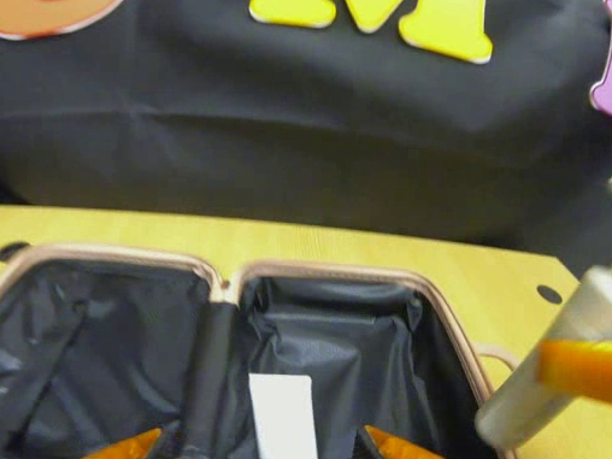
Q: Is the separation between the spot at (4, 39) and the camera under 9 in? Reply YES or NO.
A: NO
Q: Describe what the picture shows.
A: An open case with a black lining and pinkish-tan edges lies on a light wooden table, with a white rectangular object over it, a blurry pale cylindrical object and orange gripper parts nearby, and a black cloth with colourful letter shapes behind.
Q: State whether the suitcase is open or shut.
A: Open
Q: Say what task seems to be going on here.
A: A gripper seems to be packing or unpacking a suitcase.
